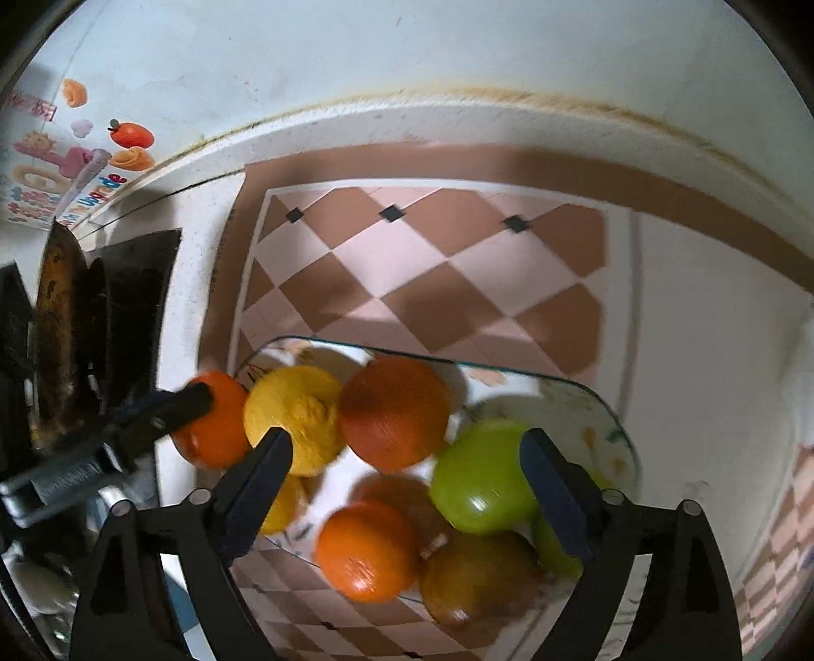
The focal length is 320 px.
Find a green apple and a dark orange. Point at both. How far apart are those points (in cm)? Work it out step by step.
Green apple: at (484, 476), depth: about 12.1 cm
Dark orange: at (395, 412), depth: about 12.5 cm
Gap across the image: about 4.6 cm
Depth gap = 12.5 - 12.1 = 0.4 cm
Total distance = sqrt(gap across the image^2 + depth gap^2) = sqrt(4.6^2 + 0.4^2) = 4.6 cm
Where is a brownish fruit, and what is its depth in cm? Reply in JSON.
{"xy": [478, 577], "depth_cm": 11.0}
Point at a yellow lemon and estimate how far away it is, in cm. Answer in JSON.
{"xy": [295, 420], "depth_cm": 13.8}
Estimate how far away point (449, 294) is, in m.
0.18
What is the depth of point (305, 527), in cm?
19.0
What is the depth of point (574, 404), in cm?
14.1
